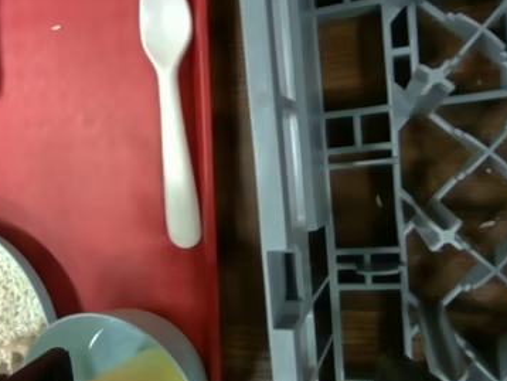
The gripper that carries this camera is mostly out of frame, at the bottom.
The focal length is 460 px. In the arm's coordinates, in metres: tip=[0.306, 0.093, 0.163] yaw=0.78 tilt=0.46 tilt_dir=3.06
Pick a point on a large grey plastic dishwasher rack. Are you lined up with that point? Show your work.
Large grey plastic dishwasher rack: pixel (455, 162)
Spot straight below the gripper: (293, 275)
Gap right in the picture ≈ 0.066 m
Gap up in the picture ≈ 0.044 m
Picture right, in the arm's axes = (cos(yaw), sin(yaw)) = (cos(0.78), sin(0.78)) = (0.711, 0.703)
Picture up, in the arm's axes = (-sin(yaw), cos(yaw)) = (-0.703, 0.711)
Move = gap right · picture right + gap up · picture up = 0.066 · (0.711, 0.703) + 0.044 · (-0.703, 0.711) = (0.016, 0.078) m
Target = tip + move = (0.306, 0.093) + (0.016, 0.078) = (0.322, 0.171) m
Length of the move = √(0.016² + 0.078²) = 0.080 m
Lined up (within 0.02 m)? 0.080 ≥ 0.02, so no
